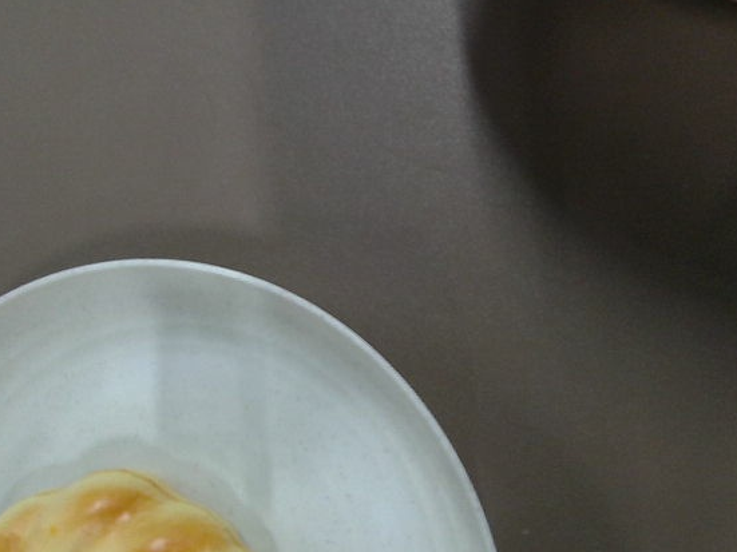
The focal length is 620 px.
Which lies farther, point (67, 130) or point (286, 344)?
point (67, 130)

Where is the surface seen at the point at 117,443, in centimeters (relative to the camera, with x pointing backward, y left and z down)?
(-18.9, 7.6, 5.1)

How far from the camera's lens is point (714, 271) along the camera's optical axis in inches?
6.82

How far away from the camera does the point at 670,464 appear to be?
0.173 meters

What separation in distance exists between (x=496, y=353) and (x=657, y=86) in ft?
0.297

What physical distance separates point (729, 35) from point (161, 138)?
0.573 feet

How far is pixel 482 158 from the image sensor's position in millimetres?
184

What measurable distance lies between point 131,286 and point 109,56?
0.081 meters

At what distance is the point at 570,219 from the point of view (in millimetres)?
180

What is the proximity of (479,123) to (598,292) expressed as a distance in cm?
6.1

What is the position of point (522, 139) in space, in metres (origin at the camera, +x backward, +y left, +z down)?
(-0.182, -0.046, -0.041)

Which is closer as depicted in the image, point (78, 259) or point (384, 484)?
point (384, 484)

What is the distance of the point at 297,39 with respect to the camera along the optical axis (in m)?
0.194

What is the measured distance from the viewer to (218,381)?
7.28 inches

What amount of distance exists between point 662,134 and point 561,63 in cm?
3.6

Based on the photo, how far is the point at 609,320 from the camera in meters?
0.177

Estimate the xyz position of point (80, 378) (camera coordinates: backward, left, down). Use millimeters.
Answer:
(-189, 87, 31)

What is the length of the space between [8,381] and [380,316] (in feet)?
0.376

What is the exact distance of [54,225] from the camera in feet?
0.671

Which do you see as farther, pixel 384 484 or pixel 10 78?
pixel 10 78

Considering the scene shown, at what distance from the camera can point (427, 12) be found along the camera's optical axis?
188 mm
